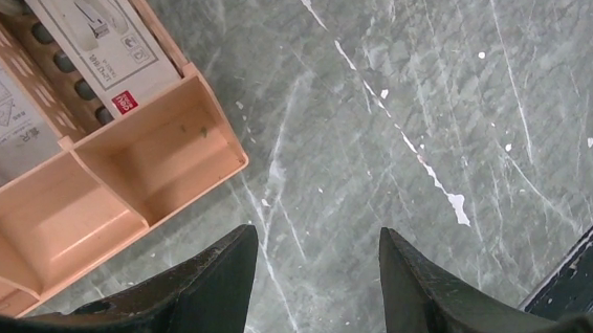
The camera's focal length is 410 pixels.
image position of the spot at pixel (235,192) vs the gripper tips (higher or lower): higher
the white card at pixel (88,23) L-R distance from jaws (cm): 16.6 to the left
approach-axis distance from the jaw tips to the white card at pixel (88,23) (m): 0.173
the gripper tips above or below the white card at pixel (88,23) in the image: below
